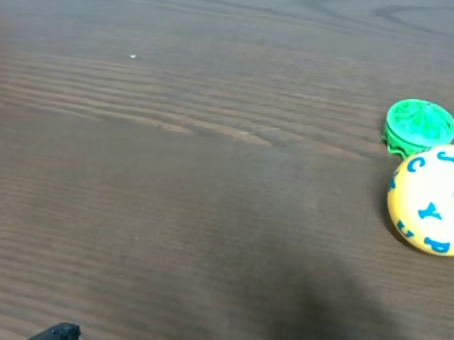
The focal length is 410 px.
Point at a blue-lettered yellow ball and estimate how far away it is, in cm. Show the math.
Position in the image: (447, 195)
Edge pixels: (447, 146), (447, 255)
Size in the image = 255 - 146 = 109 px
Real size ~ 6.2 cm
Distance from the camera = focal length * real size / size in the image = 410 * 6.2 / 109 = 23.3 cm
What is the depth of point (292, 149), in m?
0.313
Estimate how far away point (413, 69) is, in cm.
39.4
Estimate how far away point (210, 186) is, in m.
0.286
